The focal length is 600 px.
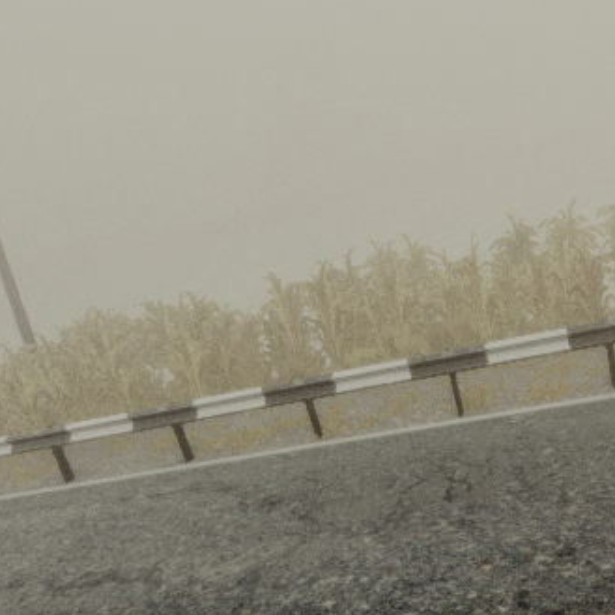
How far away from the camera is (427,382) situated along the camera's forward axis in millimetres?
9299

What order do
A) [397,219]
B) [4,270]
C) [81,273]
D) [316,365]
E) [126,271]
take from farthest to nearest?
[81,273] → [126,271] → [397,219] → [4,270] → [316,365]

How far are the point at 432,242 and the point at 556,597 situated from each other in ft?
74.4

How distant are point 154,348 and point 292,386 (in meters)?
7.54

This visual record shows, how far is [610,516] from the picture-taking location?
4605 mm

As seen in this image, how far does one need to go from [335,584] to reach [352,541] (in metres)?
0.56

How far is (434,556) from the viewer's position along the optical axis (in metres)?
4.85

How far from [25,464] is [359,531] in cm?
776

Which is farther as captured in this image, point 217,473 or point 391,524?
point 217,473

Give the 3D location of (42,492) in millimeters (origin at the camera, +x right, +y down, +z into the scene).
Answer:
(-3765, 2693, 9144)

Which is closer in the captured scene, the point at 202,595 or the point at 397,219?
the point at 202,595

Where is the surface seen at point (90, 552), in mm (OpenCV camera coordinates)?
(-2303, 2669, 6776)

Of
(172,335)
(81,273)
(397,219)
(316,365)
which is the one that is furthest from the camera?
(81,273)

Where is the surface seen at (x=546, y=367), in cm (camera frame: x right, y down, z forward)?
(358, 89, 849)

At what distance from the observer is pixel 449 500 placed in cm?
559

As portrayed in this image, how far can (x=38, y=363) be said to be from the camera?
475 inches

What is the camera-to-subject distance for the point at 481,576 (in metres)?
4.43

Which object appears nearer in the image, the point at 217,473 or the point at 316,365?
the point at 217,473
